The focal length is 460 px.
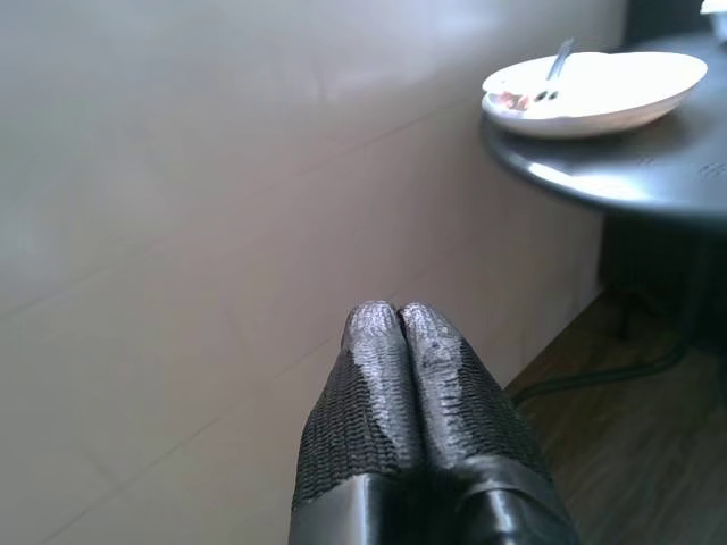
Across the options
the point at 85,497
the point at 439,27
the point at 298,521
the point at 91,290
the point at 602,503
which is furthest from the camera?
the point at 602,503

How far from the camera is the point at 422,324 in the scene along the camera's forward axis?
0.080 metres

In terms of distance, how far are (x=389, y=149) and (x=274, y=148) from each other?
17.1cm

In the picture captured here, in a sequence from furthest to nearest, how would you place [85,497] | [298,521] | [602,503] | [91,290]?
[602,503]
[85,497]
[91,290]
[298,521]

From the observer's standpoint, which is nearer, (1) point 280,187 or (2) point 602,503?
(1) point 280,187

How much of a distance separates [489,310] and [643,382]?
16.54 inches

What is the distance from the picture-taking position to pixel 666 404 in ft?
3.087

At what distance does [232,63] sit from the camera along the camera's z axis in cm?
43.4

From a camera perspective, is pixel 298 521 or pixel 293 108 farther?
pixel 293 108

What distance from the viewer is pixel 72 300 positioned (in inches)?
16.25

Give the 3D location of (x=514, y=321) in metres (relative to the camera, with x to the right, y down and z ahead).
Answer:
(0.327, 0.103, 0.967)

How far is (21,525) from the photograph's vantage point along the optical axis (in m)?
0.452

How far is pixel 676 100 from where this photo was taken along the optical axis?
1.379 feet

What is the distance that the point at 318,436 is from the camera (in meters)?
0.065

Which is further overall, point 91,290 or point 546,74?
point 546,74

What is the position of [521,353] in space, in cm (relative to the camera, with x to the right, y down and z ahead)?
(37.4, 18.6, 105.0)

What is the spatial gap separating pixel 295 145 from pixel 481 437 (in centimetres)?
48.4

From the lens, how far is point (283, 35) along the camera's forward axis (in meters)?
0.459

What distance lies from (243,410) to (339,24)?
472mm

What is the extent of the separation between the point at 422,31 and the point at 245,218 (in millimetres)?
330

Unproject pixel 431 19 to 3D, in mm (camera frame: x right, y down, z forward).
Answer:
(91, -325, 578)

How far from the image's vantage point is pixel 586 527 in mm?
826

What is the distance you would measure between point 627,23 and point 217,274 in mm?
935
